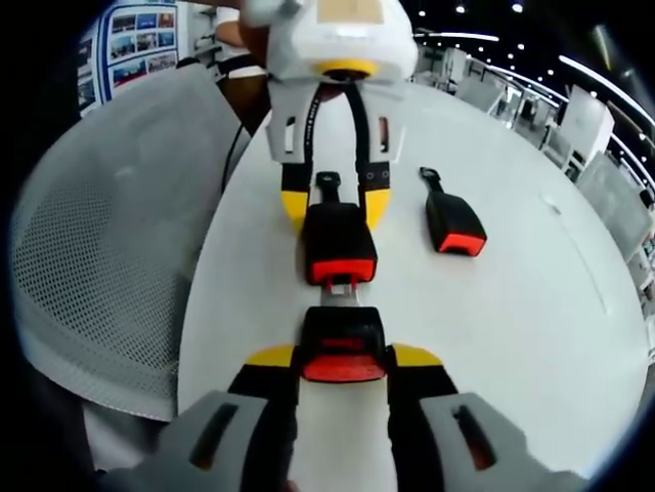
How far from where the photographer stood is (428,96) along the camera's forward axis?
0.799m

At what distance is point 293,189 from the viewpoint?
161mm

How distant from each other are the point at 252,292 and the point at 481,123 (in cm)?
97.6

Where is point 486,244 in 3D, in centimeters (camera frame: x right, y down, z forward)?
(17.0, -0.7, 20.0)

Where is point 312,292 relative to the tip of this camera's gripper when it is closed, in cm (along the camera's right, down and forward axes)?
(-2.1, -3.0, 3.6)

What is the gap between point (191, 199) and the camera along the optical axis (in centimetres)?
21.6

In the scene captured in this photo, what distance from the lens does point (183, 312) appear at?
161mm

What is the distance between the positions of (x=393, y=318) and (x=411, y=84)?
1.630 metres

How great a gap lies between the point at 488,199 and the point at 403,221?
0.558 ft

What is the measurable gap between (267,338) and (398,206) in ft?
0.607

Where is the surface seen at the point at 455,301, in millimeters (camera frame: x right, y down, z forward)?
(102, 43, 158)

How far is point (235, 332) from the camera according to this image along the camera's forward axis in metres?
0.138

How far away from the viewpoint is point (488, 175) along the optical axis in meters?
0.307

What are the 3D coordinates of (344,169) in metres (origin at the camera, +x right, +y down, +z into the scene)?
(0.013, -0.107, 0.271)

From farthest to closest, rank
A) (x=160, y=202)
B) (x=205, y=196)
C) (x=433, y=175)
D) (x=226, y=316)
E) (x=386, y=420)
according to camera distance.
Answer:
1. (x=433, y=175)
2. (x=205, y=196)
3. (x=160, y=202)
4. (x=226, y=316)
5. (x=386, y=420)

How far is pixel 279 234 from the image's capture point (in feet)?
0.648

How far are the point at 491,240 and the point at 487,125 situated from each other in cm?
80.1

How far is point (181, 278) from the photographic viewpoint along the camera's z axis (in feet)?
0.578

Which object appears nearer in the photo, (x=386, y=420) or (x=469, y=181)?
(x=386, y=420)

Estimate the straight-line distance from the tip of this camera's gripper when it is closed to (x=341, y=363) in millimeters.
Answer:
20

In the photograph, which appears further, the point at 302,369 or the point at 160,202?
the point at 160,202

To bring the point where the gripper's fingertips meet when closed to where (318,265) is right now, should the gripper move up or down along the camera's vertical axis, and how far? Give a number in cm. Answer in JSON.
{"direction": "up", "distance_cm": 5.1}

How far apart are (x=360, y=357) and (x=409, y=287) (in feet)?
0.266

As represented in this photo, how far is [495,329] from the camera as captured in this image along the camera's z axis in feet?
0.459

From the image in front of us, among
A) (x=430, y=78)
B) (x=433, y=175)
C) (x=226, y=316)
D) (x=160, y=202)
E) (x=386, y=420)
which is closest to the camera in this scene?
(x=386, y=420)

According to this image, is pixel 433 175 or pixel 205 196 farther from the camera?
pixel 433 175

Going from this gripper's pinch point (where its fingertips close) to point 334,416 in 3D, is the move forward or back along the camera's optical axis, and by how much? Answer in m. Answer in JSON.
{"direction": "back", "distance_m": 0.019}
